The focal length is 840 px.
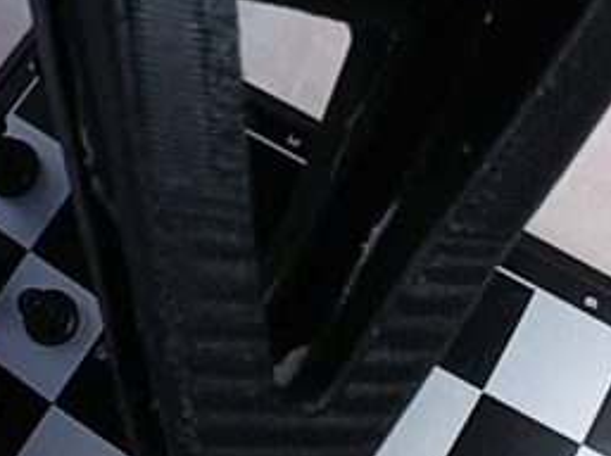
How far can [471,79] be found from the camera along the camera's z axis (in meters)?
0.076

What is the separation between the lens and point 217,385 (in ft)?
0.243

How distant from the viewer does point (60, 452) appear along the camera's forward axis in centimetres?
21.6

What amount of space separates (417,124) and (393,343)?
0.068ft

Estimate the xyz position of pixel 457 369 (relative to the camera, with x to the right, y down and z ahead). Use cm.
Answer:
(4.1, 3.8, 22.2)

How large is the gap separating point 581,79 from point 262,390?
0.132ft

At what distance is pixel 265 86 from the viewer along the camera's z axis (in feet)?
0.864

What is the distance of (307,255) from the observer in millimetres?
84

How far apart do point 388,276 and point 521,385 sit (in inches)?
6.21

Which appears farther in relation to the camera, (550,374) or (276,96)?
(276,96)

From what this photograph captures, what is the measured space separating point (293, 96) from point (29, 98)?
0.083 m

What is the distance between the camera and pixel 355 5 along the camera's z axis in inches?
3.12

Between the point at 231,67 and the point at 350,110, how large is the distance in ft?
0.090

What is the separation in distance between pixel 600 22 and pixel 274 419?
0.047m

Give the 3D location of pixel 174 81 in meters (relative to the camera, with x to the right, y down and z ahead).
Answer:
(-0.010, -0.011, 0.060)

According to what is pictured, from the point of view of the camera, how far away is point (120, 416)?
0.718 feet

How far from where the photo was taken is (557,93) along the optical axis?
73 mm

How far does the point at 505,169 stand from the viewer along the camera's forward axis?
0.074m

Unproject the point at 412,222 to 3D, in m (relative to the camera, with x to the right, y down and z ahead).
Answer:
(0.010, 0.000, 0.076)
